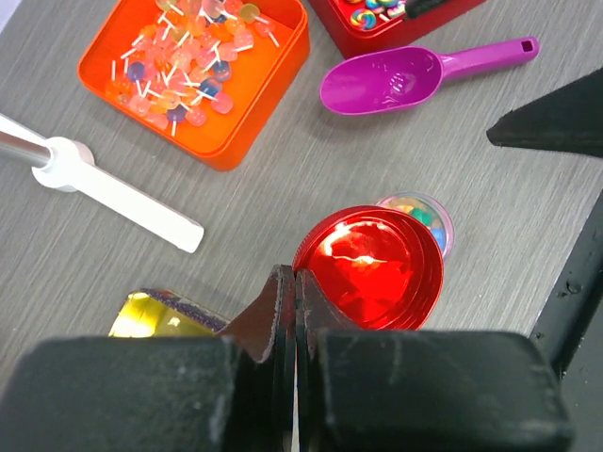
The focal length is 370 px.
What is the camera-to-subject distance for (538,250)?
367 millimetres

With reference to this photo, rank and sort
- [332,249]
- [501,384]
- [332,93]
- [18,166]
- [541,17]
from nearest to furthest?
[501,384], [332,249], [332,93], [541,17], [18,166]

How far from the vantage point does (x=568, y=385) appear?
348 millimetres

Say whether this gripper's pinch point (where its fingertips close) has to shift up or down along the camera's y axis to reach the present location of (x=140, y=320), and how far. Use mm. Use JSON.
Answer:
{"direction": "down", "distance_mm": 75}

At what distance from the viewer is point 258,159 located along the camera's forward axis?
40.6 centimetres

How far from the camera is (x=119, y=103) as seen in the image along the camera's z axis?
0.411 m

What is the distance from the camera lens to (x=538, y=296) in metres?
0.362

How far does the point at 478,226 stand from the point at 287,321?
34.1 cm

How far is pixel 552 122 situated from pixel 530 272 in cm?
26.8

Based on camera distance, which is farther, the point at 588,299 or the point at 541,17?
the point at 541,17

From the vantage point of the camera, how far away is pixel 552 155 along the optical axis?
0.377 m

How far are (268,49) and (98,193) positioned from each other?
246 mm

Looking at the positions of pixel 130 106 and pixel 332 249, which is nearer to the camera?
pixel 332 249

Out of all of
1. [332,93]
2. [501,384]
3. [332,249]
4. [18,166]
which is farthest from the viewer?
[18,166]

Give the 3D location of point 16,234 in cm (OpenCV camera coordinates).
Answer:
(-33.0, 0.7, 42.2)

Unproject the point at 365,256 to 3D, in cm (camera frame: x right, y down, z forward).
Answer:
(2.6, 1.2, 15.6)

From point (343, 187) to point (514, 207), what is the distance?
0.576 ft

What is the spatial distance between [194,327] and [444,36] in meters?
0.413

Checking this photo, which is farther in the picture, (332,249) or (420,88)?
(420,88)

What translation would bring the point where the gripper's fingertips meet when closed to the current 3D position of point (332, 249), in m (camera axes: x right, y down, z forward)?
(0.015, -0.010, 0.002)

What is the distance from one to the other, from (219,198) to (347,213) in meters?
0.282

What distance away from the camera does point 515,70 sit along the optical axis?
1.287 feet

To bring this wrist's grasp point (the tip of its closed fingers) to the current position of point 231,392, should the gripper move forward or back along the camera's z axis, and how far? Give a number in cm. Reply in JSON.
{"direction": "back", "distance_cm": 11.5}

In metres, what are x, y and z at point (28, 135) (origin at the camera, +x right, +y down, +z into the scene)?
(-0.311, -0.106, 0.416)

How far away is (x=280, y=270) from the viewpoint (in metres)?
0.134

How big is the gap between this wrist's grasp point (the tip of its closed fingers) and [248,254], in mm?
251

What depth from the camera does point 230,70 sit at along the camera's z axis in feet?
1.366
